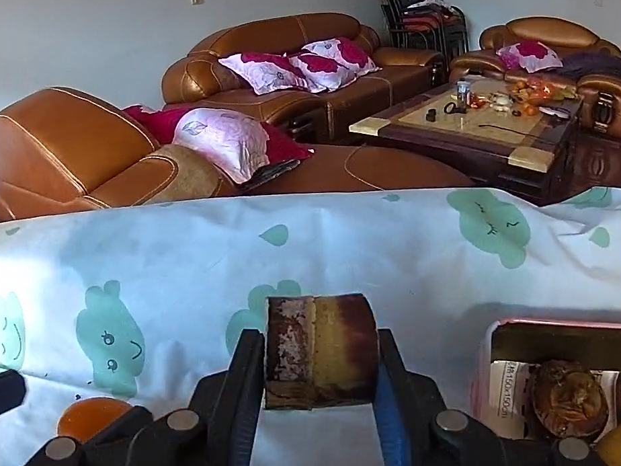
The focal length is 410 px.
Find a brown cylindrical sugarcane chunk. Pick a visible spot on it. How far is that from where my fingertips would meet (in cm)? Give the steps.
Where the fingertips would meet: pixel (315, 349), depth ~ 12.9 cm
Brown cylindrical sugarcane chunk: pixel (320, 341), depth ~ 10.5 cm
Ahead = object depth - fingertip depth = 10.5 - 12.9 = -2.4 cm
Right of the fingertips ~ 0.1 cm
Down from the fingertips ~ -0.9 cm
Total distance = sqrt(ahead**2 + right**2 + down**2) = sqrt((-2.4)**2 + 0.1**2 + (-0.9)**2) = 2.6 cm
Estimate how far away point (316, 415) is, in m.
0.177
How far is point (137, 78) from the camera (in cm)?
221.7
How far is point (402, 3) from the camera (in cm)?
347.1
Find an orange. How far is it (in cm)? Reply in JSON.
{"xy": [85, 417], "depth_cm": 14.9}
